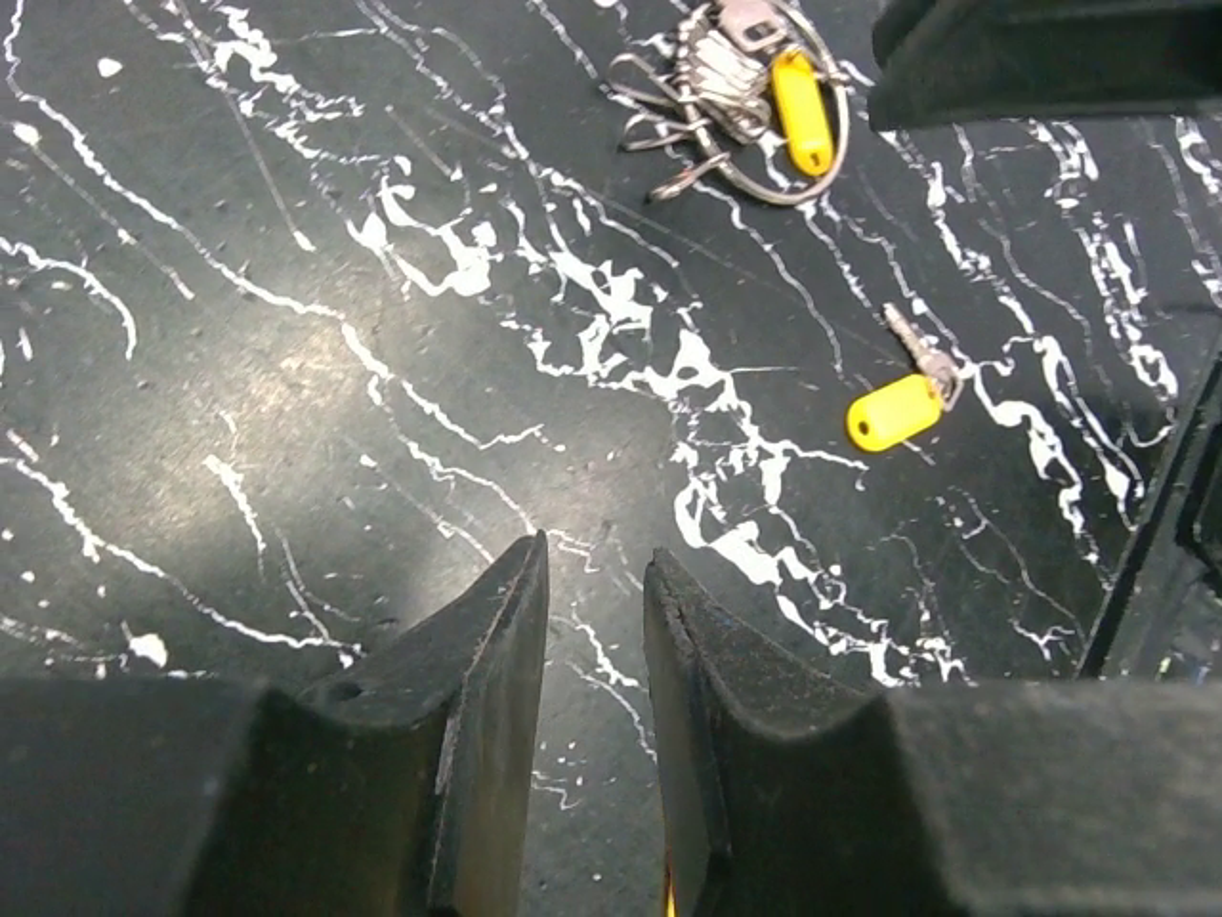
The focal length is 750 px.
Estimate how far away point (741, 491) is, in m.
0.266
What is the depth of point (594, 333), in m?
0.245
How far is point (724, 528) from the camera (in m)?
0.261
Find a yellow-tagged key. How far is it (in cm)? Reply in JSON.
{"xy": [898, 411], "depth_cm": 29.8}
